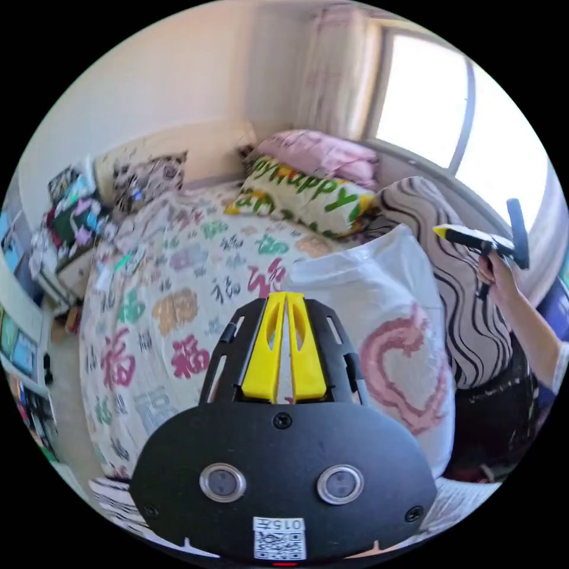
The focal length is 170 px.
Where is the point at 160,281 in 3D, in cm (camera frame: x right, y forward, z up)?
(-51.4, 56.4, 3.6)

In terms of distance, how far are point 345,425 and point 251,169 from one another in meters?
1.51

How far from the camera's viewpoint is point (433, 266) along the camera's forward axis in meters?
0.55

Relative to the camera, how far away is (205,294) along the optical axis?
1.817 ft

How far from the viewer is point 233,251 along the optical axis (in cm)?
70.8

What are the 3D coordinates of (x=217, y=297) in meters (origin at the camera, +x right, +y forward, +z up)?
(-0.242, 0.551, -0.027)

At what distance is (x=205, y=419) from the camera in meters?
0.04

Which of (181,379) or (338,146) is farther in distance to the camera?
(338,146)

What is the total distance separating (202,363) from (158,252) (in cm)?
60.8

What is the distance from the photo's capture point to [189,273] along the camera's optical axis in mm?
603

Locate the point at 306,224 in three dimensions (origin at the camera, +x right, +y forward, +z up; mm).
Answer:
(106, 906, 374)

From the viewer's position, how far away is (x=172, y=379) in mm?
362

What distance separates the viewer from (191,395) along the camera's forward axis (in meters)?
0.35

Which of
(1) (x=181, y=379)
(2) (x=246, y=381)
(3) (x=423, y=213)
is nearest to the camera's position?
(2) (x=246, y=381)

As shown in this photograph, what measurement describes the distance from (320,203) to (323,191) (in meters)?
0.08

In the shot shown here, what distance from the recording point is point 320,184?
2.693ft

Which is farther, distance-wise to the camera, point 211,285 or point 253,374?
point 211,285

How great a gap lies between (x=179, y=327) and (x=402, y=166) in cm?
148.2

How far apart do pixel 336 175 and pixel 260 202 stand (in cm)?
49.2

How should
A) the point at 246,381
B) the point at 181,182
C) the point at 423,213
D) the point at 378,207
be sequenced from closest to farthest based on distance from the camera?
the point at 246,381
the point at 423,213
the point at 378,207
the point at 181,182

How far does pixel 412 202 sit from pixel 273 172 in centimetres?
85.7

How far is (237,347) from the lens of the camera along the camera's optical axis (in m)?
0.08

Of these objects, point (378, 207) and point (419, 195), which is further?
point (378, 207)
